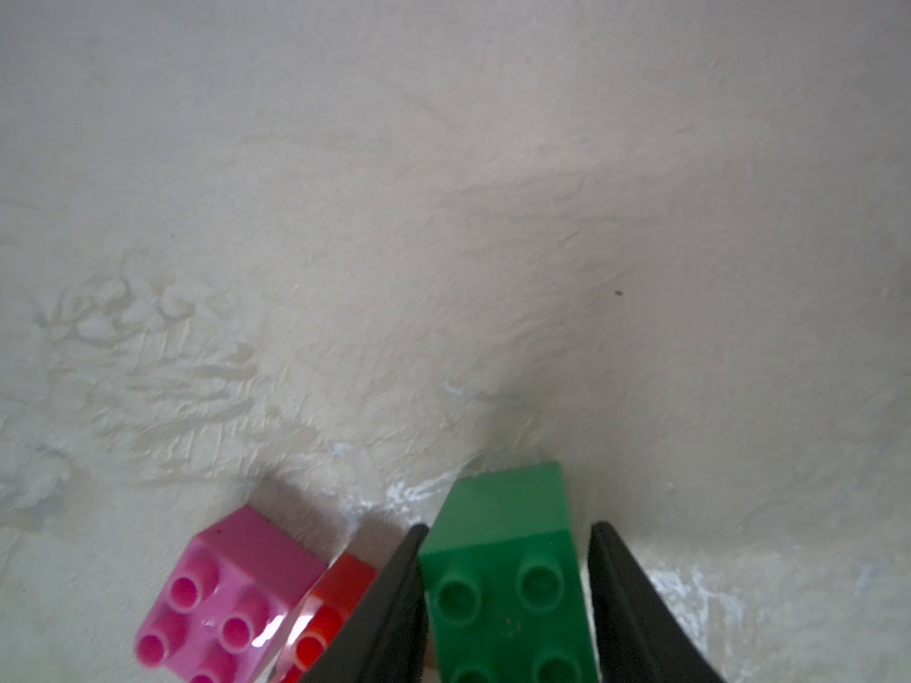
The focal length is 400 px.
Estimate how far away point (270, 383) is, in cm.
12.3
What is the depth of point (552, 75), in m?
0.12
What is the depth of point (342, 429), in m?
0.12
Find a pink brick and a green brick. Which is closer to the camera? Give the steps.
Pink brick: pixel (212, 632), depth: about 10.3 cm
Green brick: pixel (499, 551), depth: about 7.5 cm
Comparison: 7.5 < 10.3
Closer to the camera: green brick
